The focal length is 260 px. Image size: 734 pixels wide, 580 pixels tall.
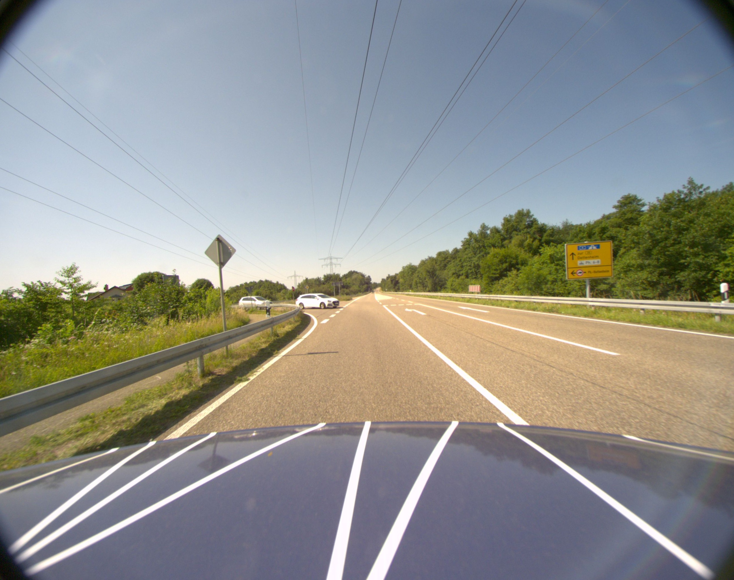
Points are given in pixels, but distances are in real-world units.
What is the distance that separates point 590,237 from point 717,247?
32.7 metres

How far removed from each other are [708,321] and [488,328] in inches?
280

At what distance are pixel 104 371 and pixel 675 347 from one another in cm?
1370

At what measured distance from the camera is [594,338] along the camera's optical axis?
740 cm

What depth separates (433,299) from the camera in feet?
108

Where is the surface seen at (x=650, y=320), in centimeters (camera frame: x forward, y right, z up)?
(858, 940, -92)

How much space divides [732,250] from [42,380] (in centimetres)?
2818

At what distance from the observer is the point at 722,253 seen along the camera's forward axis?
13.9 meters

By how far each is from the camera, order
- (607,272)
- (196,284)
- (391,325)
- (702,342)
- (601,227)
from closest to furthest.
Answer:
(702,342) → (391,325) → (607,272) → (601,227) → (196,284)

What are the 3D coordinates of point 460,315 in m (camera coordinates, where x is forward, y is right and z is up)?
(14.53, 5.18, -1.27)

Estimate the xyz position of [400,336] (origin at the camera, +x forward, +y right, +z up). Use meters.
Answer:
(8.99, 1.11, -1.53)

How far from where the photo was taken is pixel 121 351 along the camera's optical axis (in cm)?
730

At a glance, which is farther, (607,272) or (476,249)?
(476,249)

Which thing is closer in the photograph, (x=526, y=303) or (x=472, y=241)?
(x=526, y=303)

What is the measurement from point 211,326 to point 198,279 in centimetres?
6068

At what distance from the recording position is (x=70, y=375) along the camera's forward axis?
18.4 feet

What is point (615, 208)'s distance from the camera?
61.4 m

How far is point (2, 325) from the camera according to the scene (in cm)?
1240

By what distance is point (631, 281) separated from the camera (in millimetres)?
16654

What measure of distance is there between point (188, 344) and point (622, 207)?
8650 centimetres

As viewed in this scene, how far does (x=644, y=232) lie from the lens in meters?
18.8

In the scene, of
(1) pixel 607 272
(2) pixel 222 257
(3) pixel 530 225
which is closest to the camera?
(2) pixel 222 257

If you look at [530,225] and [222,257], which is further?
[530,225]
